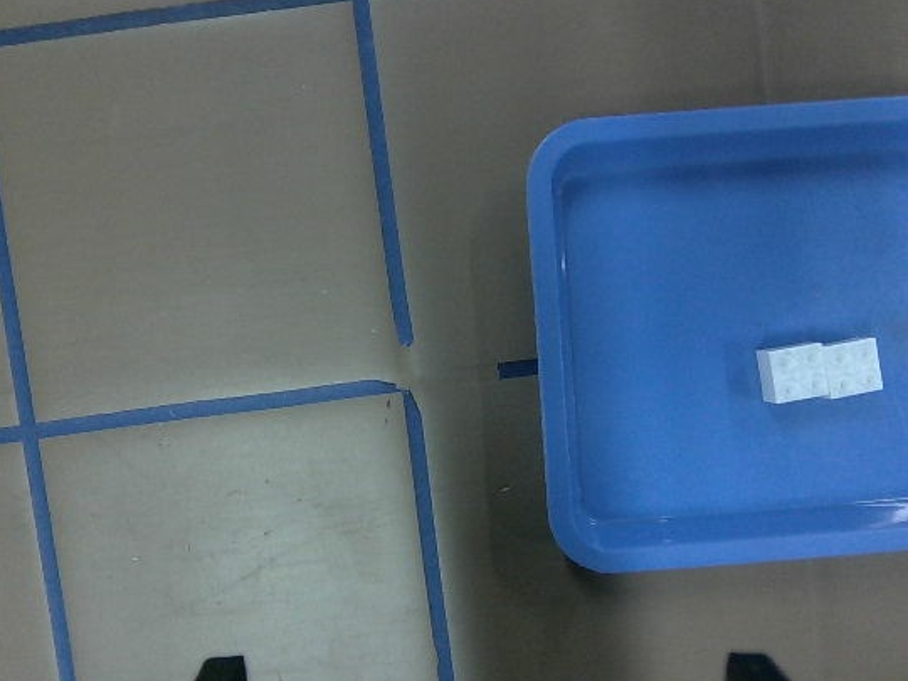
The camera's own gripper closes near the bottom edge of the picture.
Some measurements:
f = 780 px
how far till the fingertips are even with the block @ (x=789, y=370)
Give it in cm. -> About 31.0 cm
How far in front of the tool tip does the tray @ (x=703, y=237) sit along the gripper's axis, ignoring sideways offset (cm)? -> About 33.2 cm
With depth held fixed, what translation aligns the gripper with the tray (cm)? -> Right 15.6 cm and up 11.3 cm
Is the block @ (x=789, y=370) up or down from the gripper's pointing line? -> Up
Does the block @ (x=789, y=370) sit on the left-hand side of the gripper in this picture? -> No
